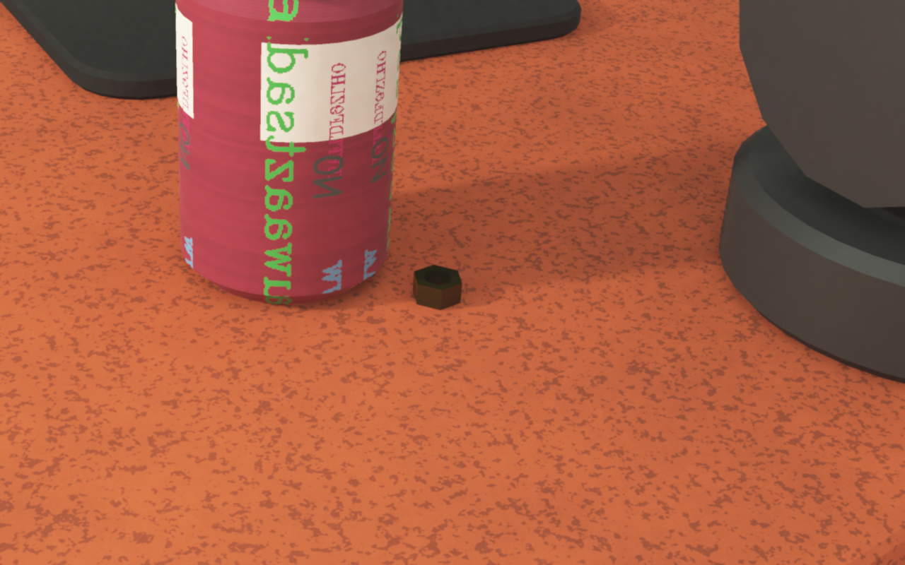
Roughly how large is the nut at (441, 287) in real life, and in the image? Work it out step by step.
Physical size ≈ 1.4 cm
Endpoints: (412, 285), (461, 289)
Size in pixels = √((461 - 412)² + (289 - 285)²) = 49 px
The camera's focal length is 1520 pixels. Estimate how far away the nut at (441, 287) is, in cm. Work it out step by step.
Distance from the camera = focal length · physical size / size in pixels = 1520 · 1.4 / 49 = 43.4 cm
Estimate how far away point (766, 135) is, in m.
0.468
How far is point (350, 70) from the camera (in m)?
0.393
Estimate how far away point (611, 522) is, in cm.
35.3
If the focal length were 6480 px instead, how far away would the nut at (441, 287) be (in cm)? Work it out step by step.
Distance from the camera = focal length · physical size / size in pixels = 6480 · 1.4 / 49 = 185.1 cm
